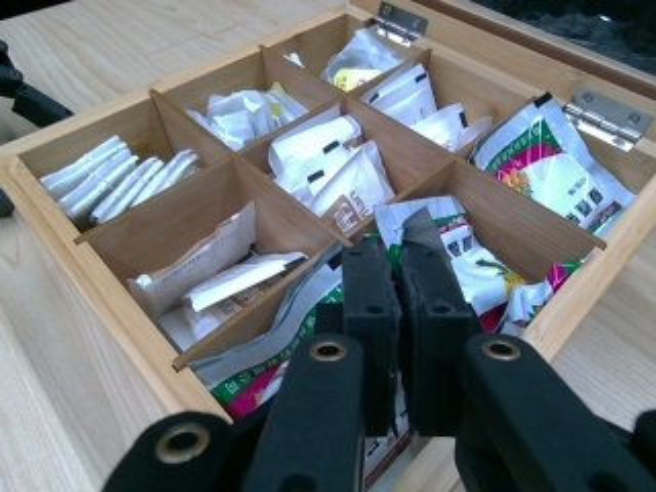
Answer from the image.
### How long is the metal hinge seen at (601, 117)? Answer in a sentence.
Tip to tip, the metal hinge seen at (601, 117) measures about 3.6 cm.

### How wide must the gripper open to fit around the metal hinge seen at (601, 117)? Answer in a sentence.
Measured across, the metal hinge seen at (601, 117) comes to 1.8 cm.

